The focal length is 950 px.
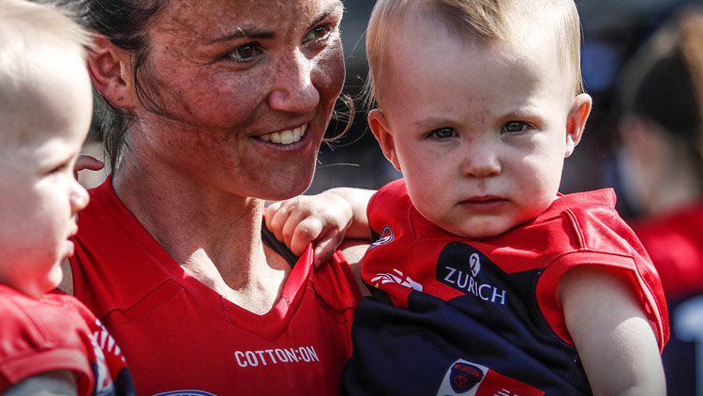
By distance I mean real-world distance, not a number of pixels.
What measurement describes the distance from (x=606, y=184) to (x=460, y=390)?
3.86m

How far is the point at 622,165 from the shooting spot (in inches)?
184

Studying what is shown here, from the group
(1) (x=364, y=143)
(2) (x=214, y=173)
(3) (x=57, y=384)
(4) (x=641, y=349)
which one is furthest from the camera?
(1) (x=364, y=143)

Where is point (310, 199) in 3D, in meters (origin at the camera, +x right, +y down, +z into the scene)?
(-0.10, 0.00, 2.28)

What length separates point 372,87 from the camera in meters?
2.09

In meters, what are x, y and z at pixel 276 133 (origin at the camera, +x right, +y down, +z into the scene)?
(-0.16, -0.14, 2.04)

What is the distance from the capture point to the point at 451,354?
6.14 ft

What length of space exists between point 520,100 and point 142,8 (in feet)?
2.63

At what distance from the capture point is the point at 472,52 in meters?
1.84

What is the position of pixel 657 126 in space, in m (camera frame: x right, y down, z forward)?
(1.21, -0.29, 3.93)

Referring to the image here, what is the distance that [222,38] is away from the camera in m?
1.93

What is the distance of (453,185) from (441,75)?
21 cm

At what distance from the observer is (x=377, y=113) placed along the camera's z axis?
2056 millimetres

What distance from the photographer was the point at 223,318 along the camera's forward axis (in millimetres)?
1891

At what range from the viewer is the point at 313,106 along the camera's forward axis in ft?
6.64

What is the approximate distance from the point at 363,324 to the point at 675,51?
7.93 feet

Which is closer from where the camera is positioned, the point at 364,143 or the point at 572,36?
the point at 572,36

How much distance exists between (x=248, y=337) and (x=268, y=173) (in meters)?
0.36

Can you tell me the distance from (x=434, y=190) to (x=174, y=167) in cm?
58

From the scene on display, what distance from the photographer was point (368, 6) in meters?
12.5

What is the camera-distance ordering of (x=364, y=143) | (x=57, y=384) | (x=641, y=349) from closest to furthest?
(x=57, y=384) → (x=641, y=349) → (x=364, y=143)

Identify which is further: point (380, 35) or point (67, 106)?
point (380, 35)

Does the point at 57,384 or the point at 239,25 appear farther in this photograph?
the point at 239,25
